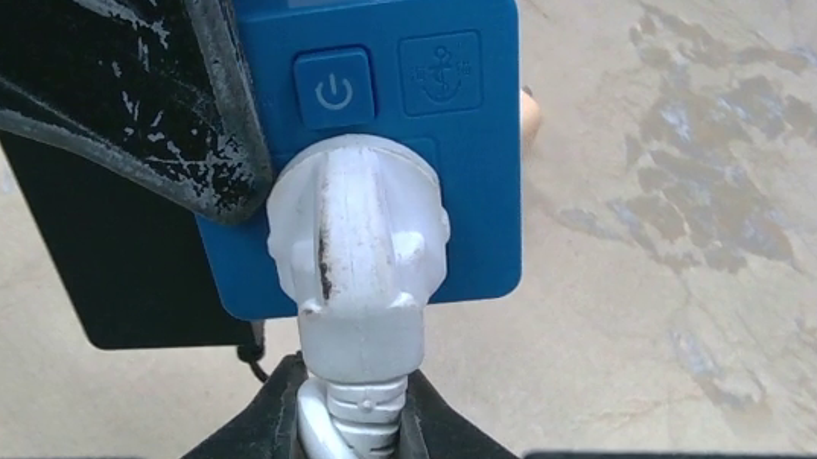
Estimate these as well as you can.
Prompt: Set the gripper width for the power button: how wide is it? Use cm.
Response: 1.2 cm

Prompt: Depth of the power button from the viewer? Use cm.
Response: 10.4 cm

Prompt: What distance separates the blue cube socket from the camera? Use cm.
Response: 10.1 cm

